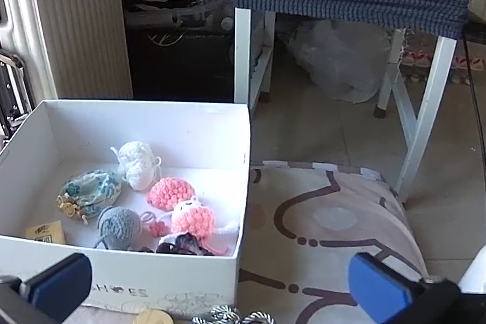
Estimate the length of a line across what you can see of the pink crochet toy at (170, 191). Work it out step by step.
Real size ≈ 5.6 cm
Edges: (150, 204), (187, 182)
Size in pixels = √((187 − 150)² + (204 − 182)²) = 43 px
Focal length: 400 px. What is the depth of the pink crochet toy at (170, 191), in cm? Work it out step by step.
Distance = focal length × real size / size in pixels = 400 × 5.6 / 43 = 52.1 cm
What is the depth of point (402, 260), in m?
0.47
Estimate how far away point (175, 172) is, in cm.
59.3
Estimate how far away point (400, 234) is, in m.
0.51
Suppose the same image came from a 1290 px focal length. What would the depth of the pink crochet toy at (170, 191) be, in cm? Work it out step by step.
Distance = focal length × real size / size in pixels = 1290 × 5.6 / 43 = 168.0 cm
